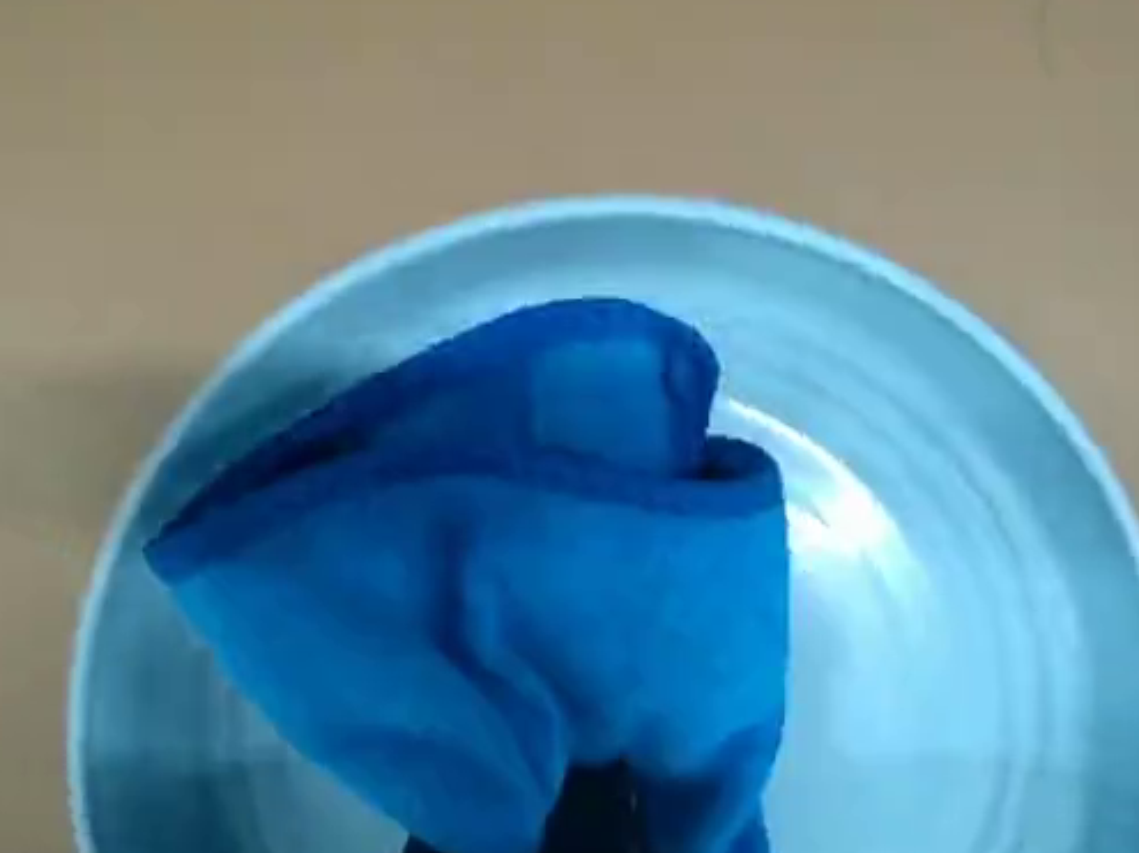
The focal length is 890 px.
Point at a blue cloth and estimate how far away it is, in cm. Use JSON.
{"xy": [498, 571], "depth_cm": 13.9}
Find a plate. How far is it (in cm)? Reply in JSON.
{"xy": [974, 794], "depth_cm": 17.4}
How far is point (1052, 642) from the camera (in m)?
0.166
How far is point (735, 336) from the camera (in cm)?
16.4
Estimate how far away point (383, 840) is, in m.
0.179
